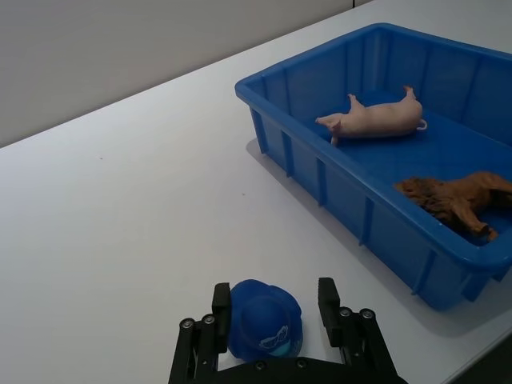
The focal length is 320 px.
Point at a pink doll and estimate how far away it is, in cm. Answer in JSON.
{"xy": [375, 120], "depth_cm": 27.9}
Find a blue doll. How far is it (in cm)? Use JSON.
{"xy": [264, 318], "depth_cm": 15.5}
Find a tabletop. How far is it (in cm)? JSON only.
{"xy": [121, 208], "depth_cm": 29.6}
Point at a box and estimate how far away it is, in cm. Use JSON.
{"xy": [320, 188], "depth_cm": 23.3}
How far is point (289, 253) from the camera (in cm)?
23.3
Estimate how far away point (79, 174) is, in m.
0.344
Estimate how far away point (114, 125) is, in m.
0.410
